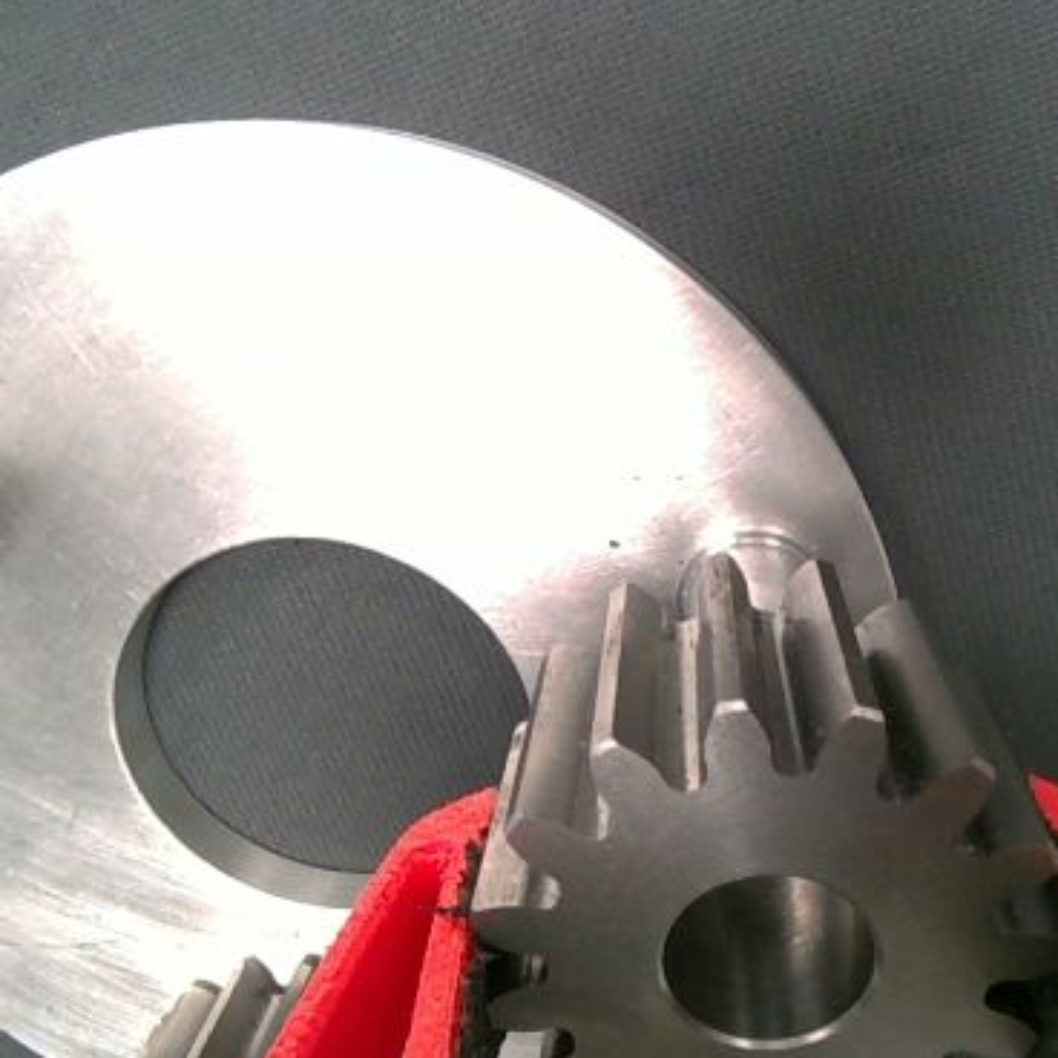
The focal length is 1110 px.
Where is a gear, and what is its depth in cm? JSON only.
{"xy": [769, 852], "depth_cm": 7.3}
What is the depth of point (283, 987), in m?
0.138
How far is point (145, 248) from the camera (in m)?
0.107
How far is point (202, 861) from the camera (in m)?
0.133
